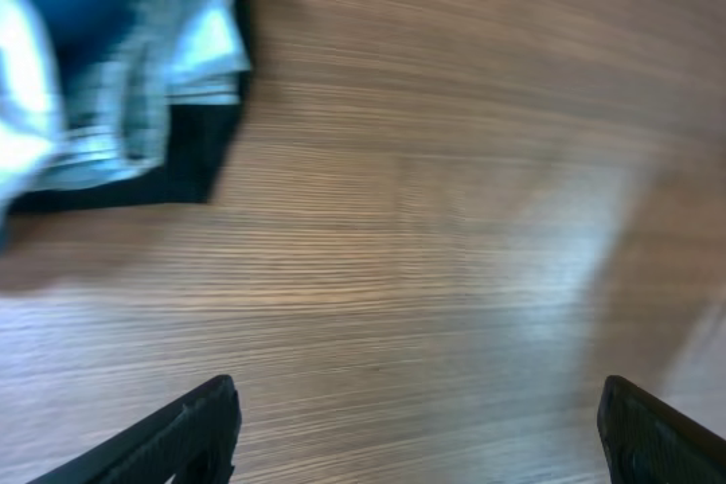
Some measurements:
Where's the black garment at column 178, row 182 relative to you, gripper frame, all three ways?
[A] 12.5 cm right, 0.2 cm up, 14.3 cm forward [B] 12.5 cm left, 0.2 cm up, 14.3 cm forward
Answer: B
